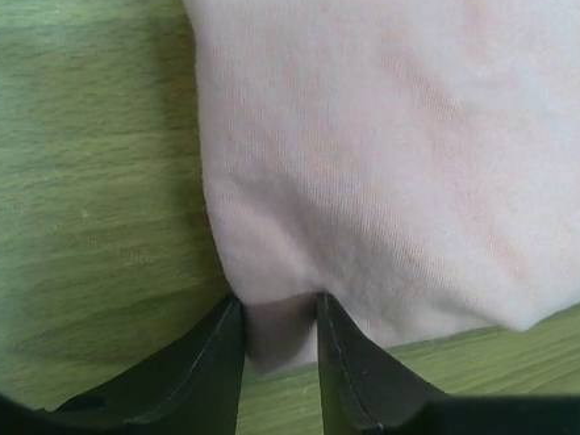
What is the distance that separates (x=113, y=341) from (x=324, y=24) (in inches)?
3.98

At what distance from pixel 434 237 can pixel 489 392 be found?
92 mm

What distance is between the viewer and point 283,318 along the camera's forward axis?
0.490 feet

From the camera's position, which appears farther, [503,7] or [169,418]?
[503,7]

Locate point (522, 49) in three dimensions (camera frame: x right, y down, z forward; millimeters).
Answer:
(63, -45, 139)

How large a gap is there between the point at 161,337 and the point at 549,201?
0.390 ft

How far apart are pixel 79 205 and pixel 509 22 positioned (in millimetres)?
122

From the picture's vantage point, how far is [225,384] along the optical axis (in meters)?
0.11

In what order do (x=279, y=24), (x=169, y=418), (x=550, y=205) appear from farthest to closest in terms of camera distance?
(x=550, y=205) > (x=279, y=24) > (x=169, y=418)

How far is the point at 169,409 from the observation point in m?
0.07

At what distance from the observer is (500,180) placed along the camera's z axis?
5.62 inches

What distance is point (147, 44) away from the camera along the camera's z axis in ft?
0.43

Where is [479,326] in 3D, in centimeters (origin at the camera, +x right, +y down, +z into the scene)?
(6.0, 3.4, 15.9)

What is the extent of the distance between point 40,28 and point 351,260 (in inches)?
3.78

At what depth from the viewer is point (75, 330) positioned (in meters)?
0.14

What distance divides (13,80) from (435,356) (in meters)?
0.15

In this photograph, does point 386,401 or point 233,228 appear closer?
point 386,401

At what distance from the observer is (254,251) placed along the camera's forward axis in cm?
14.0

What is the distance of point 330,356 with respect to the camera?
9.7 cm

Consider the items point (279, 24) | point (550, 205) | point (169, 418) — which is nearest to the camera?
point (169, 418)

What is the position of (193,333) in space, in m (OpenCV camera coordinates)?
(-0.021, 0.025, 0.110)

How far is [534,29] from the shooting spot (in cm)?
13.9

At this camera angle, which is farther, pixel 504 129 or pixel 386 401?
pixel 504 129
